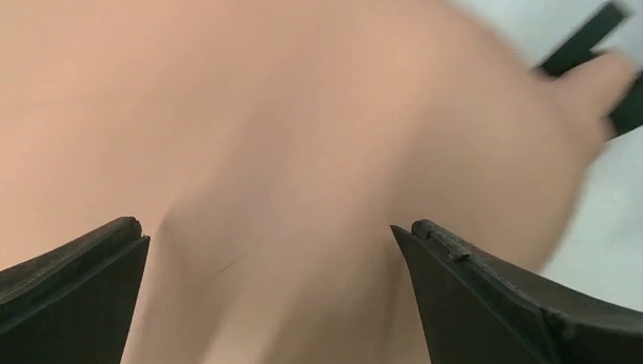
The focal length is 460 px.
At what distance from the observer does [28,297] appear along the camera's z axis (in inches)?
3.21

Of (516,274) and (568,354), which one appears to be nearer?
(568,354)

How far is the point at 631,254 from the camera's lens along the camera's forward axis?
0.381 m

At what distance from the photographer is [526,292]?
87 mm

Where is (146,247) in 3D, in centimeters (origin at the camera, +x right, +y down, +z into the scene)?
(-5.8, 2.2, 14.6)

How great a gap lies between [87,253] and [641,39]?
477 millimetres

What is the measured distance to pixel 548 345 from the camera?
71 mm

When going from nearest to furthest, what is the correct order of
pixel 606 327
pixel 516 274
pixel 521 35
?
1. pixel 606 327
2. pixel 516 274
3. pixel 521 35

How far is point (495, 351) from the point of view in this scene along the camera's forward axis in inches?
3.49

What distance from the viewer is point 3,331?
0.074 metres

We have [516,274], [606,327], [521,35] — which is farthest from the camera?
[521,35]

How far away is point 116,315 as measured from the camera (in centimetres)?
12.2

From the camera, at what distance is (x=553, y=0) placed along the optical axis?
0.424m

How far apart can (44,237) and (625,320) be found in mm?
173

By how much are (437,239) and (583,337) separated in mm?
62

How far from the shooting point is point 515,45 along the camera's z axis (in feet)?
1.369

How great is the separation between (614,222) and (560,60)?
0.222 metres

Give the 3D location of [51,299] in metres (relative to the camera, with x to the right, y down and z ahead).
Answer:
(-0.055, 0.024, 0.089)

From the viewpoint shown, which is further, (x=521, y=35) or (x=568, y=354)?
(x=521, y=35)

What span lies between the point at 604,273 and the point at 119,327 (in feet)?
1.252

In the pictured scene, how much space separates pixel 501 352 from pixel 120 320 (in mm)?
98

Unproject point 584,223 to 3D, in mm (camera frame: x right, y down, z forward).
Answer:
(215, 34, 387)
